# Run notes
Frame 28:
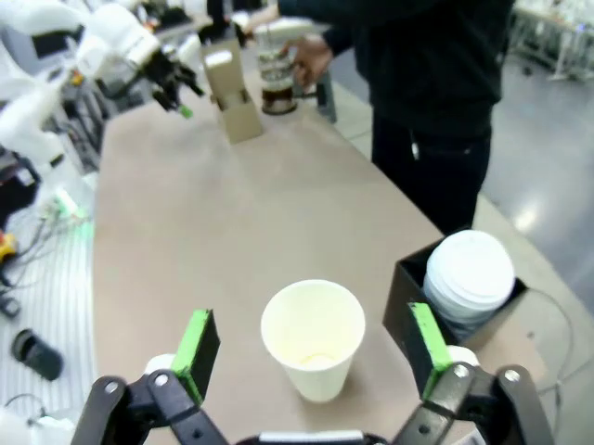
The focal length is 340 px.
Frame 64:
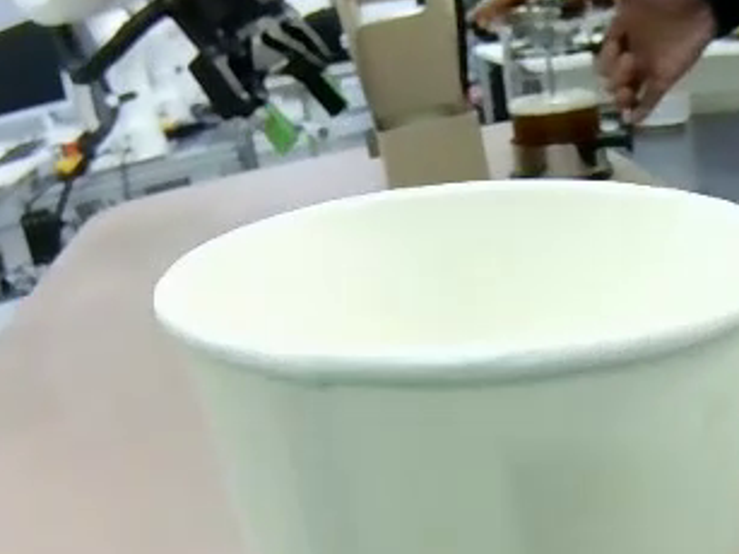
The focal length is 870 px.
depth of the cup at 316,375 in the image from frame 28 26.2 centimeters.
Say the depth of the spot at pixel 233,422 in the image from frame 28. 36.7 centimeters.
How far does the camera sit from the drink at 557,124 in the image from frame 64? 78.8 centimeters.
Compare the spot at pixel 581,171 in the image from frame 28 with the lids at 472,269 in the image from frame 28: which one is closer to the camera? The lids at 472,269 in the image from frame 28.
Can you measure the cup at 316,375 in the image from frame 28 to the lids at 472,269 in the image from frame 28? 18.0 centimeters.
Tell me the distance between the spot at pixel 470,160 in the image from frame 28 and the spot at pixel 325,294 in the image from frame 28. 51.9 centimeters.
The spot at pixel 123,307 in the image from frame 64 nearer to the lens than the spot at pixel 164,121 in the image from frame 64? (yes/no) Yes.
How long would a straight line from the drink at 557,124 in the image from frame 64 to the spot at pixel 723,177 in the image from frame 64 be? 346.5 centimeters.
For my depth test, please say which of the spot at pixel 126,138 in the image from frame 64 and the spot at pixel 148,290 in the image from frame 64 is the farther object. The spot at pixel 126,138 in the image from frame 64.
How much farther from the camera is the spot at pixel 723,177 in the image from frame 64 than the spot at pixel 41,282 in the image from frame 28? 317.1 centimeters.
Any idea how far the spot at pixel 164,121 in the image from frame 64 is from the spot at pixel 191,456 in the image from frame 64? 279.1 centimeters.
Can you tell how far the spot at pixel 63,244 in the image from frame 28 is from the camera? 82.3 centimeters.
